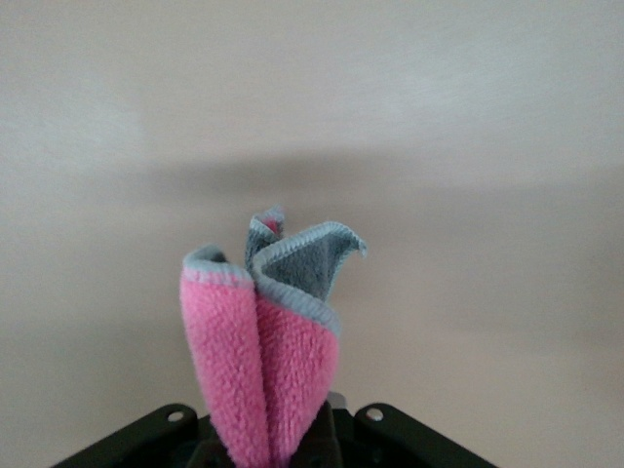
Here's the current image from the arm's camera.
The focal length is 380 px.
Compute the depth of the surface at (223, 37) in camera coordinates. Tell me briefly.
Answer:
In this image, the depth of the surface at (223, 37) is roughly 11.0 inches.
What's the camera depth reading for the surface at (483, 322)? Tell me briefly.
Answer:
Along the camera's viewing axis, the surface at (483, 322) is 12.4 inches out.
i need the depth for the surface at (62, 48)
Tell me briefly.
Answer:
From the viewpoint of this photo, the surface at (62, 48) is 11.6 inches away.
